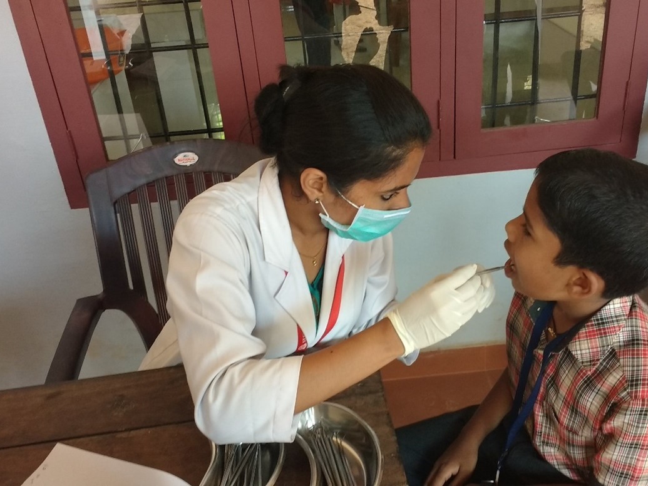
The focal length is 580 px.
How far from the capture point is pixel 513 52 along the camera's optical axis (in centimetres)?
169

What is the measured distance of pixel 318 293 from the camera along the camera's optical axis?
1219mm

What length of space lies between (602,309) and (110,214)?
1.16 meters

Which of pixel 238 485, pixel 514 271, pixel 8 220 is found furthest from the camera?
pixel 8 220

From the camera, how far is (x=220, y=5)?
5.02 feet

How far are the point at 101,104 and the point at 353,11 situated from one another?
756 mm

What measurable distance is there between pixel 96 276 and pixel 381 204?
118 cm

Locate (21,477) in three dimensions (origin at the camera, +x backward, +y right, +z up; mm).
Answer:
(-904, -453, -352)

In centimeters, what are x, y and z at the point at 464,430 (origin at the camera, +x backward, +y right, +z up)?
(-120, 29, -39)

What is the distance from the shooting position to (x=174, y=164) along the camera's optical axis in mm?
1513

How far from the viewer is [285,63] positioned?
1.63 m

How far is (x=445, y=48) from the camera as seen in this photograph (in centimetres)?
160

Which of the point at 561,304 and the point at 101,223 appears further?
the point at 101,223

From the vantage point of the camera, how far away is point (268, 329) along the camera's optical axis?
46.6 inches

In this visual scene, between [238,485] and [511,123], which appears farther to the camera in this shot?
[511,123]

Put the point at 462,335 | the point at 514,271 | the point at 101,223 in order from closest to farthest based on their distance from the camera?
the point at 514,271 < the point at 101,223 < the point at 462,335

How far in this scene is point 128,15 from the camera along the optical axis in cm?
160

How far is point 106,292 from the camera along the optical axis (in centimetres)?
154

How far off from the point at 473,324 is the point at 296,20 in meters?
1.19

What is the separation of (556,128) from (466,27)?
415 mm

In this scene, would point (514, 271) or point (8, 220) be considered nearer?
point (514, 271)

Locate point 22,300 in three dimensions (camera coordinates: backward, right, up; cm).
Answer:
(-193, -96, -18)

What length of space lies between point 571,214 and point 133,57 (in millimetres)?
1279
